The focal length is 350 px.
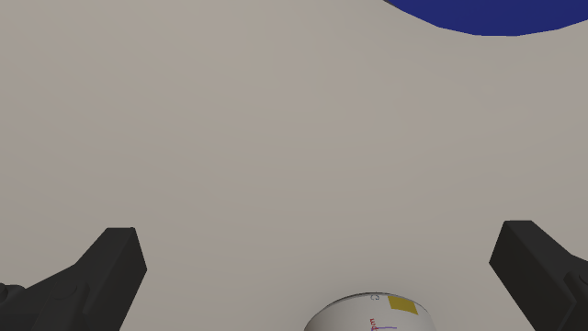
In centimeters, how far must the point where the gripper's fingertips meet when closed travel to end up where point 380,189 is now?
4.5

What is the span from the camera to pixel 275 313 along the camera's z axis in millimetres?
174

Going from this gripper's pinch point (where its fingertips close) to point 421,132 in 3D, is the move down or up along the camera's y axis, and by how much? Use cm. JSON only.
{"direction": "up", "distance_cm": 3.5}

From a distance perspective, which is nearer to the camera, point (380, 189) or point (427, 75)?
point (427, 75)

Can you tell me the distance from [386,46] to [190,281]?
12.7 cm

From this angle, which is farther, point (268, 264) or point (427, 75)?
point (268, 264)

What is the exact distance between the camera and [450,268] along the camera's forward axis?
0.528 ft

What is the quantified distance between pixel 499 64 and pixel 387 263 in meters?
0.091

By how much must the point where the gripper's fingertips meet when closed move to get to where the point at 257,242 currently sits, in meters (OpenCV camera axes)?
(-0.023, 0.009, 0.046)

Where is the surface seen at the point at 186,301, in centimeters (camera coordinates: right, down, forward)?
(-5.0, 6.4, 16.7)

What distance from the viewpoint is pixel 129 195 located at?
13.4cm

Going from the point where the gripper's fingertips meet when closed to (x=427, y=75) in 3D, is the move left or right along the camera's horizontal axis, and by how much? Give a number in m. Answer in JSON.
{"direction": "right", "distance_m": 0.035}

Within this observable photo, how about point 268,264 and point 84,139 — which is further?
point 268,264

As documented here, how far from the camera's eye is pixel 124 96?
0.371 feet

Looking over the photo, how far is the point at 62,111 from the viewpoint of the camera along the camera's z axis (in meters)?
0.115

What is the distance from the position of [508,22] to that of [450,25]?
0.044 ft

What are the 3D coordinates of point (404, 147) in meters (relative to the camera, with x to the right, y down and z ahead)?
(0.040, -0.006, 0.127)

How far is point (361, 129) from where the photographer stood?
122mm

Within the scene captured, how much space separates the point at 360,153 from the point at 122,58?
0.083 meters

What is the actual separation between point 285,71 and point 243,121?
22 millimetres

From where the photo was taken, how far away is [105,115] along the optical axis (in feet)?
0.382

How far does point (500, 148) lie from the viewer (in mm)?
128

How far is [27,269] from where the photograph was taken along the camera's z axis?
152 millimetres

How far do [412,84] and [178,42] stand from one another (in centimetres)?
7.3

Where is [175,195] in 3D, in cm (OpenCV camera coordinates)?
(-4.5, 1.1, 13.4)
